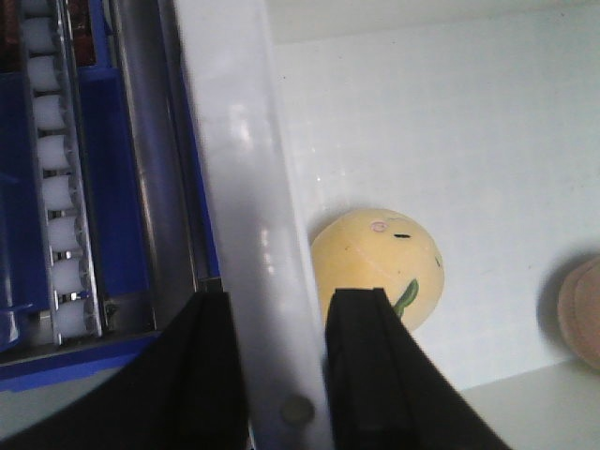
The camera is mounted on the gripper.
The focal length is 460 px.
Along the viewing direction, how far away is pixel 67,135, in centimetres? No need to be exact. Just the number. 41
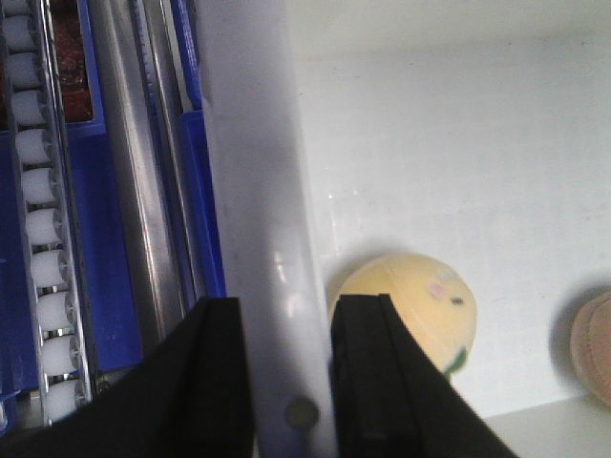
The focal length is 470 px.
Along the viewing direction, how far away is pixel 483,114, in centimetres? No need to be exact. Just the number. 33
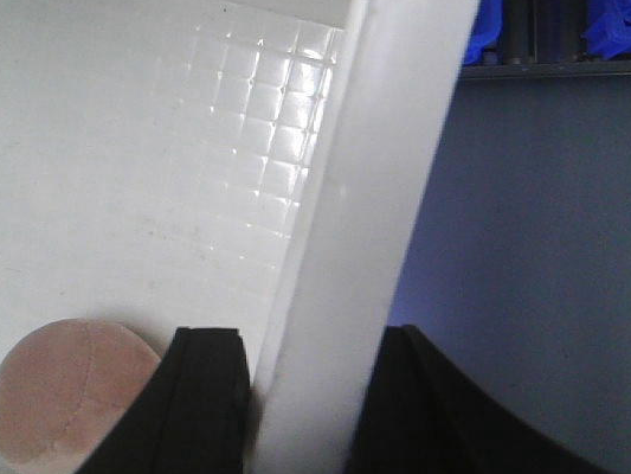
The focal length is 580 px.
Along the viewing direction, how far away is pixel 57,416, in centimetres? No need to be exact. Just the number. 26
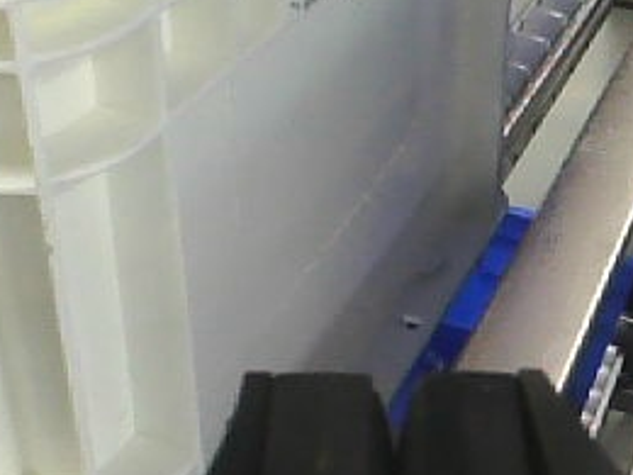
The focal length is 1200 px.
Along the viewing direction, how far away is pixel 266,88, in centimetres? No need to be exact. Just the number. 29
